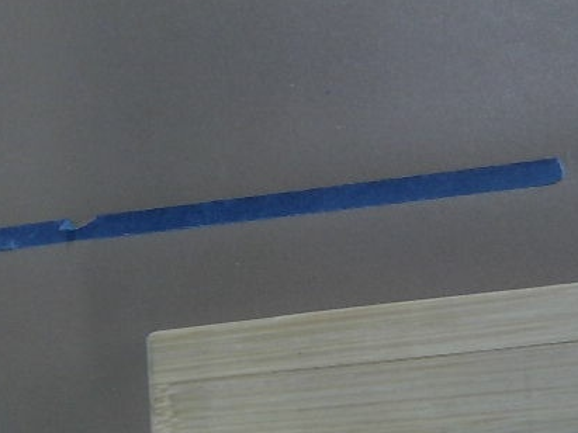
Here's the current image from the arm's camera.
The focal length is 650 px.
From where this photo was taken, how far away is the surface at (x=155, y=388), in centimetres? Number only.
24.2
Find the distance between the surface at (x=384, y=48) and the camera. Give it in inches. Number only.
10.4
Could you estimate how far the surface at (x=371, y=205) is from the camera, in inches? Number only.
10.0
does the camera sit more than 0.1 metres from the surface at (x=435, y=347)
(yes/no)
yes
